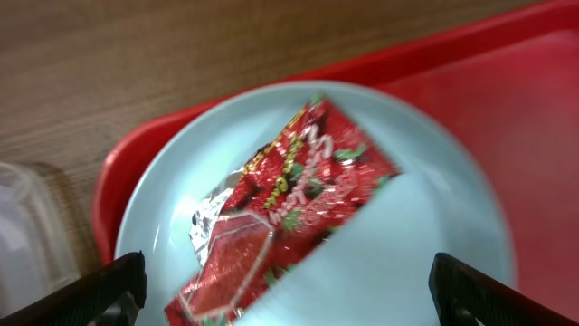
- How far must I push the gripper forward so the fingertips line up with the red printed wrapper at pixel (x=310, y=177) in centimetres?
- 5.2 cm
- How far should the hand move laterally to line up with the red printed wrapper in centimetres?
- right 1.1 cm
